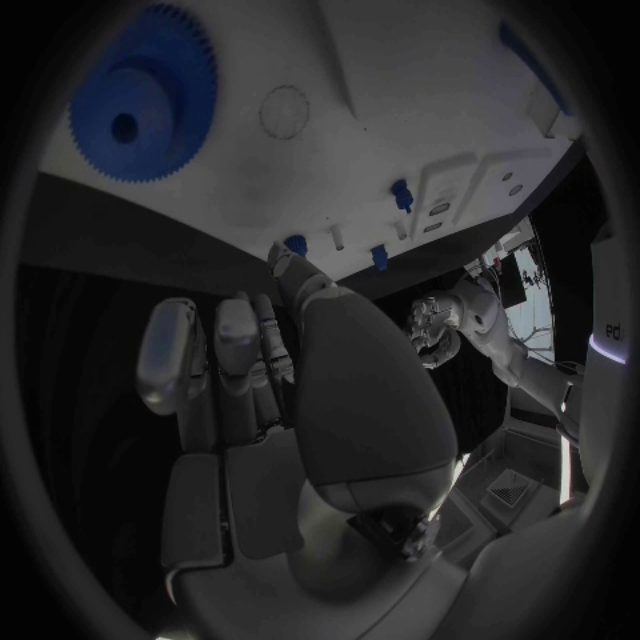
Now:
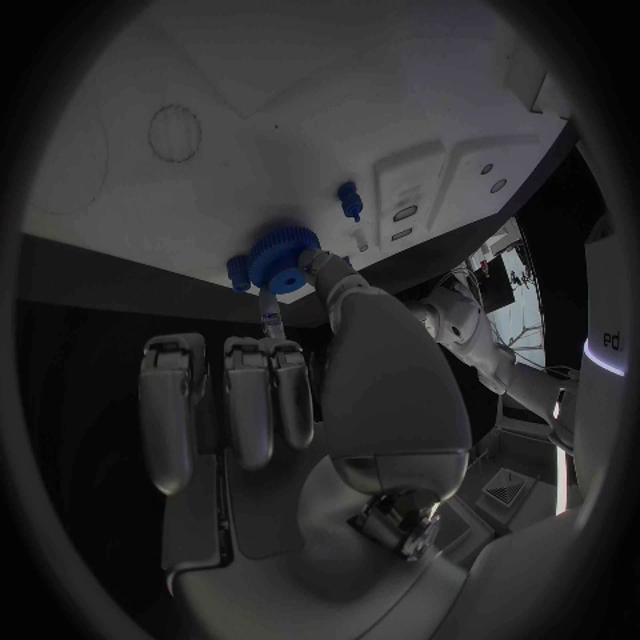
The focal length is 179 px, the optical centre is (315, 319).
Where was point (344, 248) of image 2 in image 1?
[383, 236]
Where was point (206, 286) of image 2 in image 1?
[257, 263]
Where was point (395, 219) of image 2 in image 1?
[430, 213]
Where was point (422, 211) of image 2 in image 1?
[452, 208]
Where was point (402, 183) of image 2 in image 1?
[442, 184]
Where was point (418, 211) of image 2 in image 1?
[449, 208]
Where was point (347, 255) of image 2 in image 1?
[383, 243]
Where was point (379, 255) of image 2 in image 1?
[410, 244]
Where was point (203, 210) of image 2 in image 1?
[284, 187]
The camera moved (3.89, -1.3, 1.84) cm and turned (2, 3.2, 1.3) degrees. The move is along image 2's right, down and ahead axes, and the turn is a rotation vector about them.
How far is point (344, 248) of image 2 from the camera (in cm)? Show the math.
In image 1: (383, 236)
Lens distortion: too large to triangulate
Estimated depth ≈ 19.9 cm
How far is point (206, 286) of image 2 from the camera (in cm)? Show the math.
In image 1: (257, 263)
Lens distortion: too large to triangulate
Estimated depth ≈ 16.3 cm
